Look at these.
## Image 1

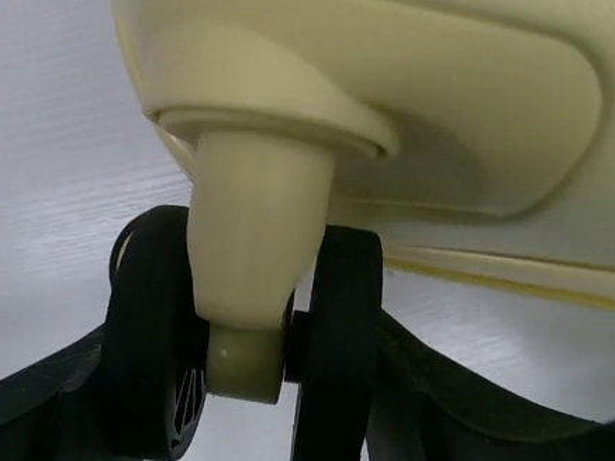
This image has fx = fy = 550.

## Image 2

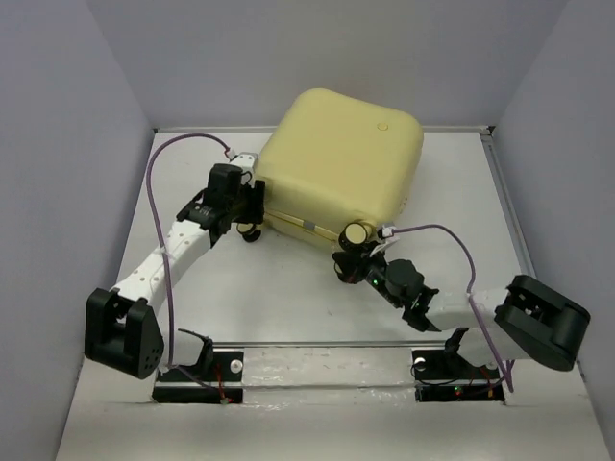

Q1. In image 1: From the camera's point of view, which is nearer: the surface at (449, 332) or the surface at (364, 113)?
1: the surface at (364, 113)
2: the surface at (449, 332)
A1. 1

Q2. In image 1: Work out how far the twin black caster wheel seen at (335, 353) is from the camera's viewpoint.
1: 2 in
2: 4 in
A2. 2

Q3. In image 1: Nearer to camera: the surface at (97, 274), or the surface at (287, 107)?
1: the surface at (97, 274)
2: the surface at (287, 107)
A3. 2

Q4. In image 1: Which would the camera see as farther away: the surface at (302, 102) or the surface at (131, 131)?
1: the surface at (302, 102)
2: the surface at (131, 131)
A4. 2

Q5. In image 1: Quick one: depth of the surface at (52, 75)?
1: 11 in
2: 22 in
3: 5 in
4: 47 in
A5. 1

